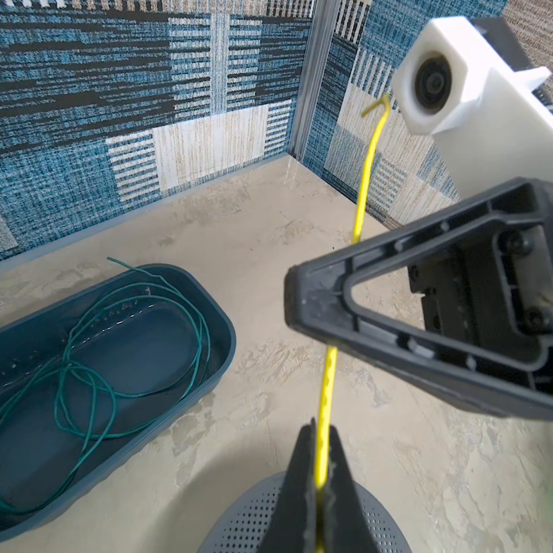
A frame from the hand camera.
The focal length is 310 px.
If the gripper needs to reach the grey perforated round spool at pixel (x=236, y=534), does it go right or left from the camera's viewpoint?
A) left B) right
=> A) left
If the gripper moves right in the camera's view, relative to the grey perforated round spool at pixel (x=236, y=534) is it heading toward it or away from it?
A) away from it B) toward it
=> A) away from it
